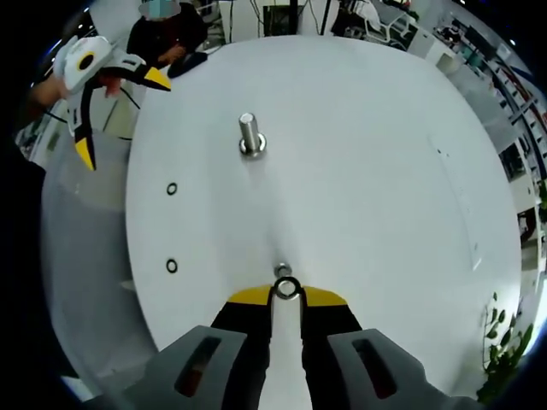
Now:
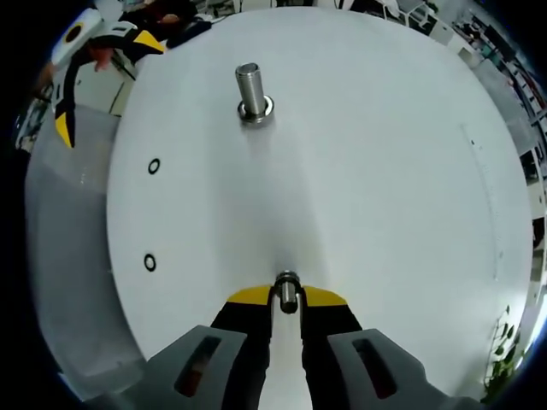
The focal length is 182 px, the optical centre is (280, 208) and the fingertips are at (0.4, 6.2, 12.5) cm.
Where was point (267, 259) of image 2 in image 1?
[267, 260]
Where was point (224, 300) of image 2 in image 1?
[224, 300]
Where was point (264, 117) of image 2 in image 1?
[259, 152]
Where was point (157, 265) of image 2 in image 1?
[178, 268]
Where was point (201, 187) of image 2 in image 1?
[212, 206]
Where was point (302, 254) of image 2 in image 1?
[298, 257]
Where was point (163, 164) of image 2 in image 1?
[179, 187]
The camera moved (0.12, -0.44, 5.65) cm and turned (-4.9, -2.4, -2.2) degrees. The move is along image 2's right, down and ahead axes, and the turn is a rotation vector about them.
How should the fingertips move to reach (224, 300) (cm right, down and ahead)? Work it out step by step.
Same point in image 1: (224, 300)
Lens distortion: too large to triangulate
Depth by eye ≈ 13.9 cm
Right of the camera ≈ -4.9 cm
Down from the camera ≈ 8.0 cm
Offset = (right, down, depth) - fingertips = (-4.9, 8.0, 13.9) - (0.4, 6.2, 12.5) = (-5.3, 1.8, 1.4) cm
Is that point where the fingertips would close? no
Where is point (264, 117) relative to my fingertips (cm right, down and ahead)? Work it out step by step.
Same point in image 1: (259, 152)
Lens distortion: too large to triangulate
Depth by eye ≈ 15.0 cm
Right of the camera ≈ -1.4 cm
Down from the camera ≈ -8.3 cm
Offset = (right, down, depth) - fingertips = (-1.4, -8.3, 15.0) - (0.4, 6.2, 12.5) = (-1.8, -14.5, 2.5) cm
Is that point where the fingertips would close? no
